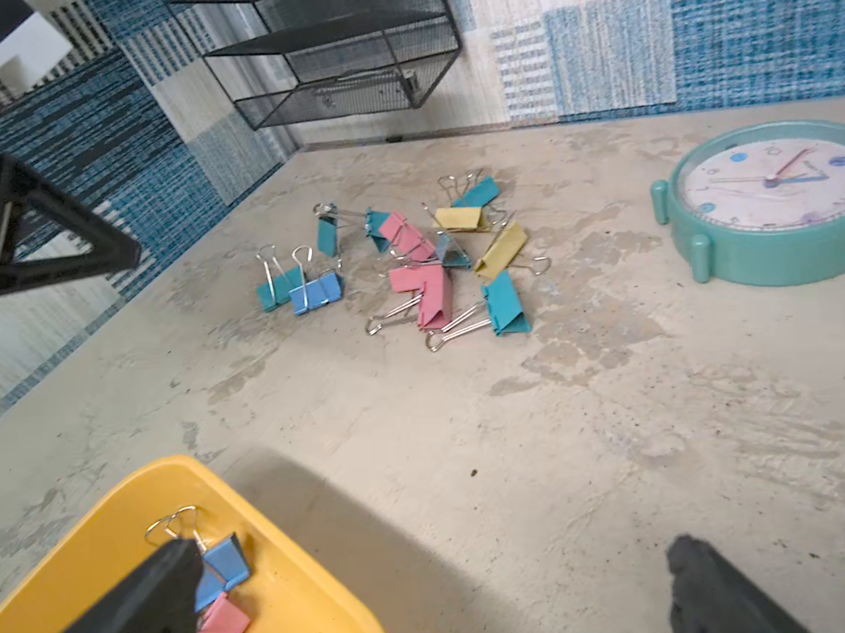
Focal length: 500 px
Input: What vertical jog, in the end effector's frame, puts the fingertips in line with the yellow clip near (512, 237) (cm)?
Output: down: 7 cm
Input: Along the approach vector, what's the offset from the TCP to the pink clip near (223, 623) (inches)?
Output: 4 in
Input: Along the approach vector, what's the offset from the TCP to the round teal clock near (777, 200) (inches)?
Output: 10 in
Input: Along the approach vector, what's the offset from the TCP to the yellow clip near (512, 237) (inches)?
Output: 14 in
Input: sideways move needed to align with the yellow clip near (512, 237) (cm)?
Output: right: 7 cm
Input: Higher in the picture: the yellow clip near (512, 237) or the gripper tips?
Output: the yellow clip near (512, 237)
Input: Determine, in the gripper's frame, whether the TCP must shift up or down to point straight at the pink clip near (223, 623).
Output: down
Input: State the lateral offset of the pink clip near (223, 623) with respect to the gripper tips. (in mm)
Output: left: 118 mm
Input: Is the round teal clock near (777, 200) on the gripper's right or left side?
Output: right
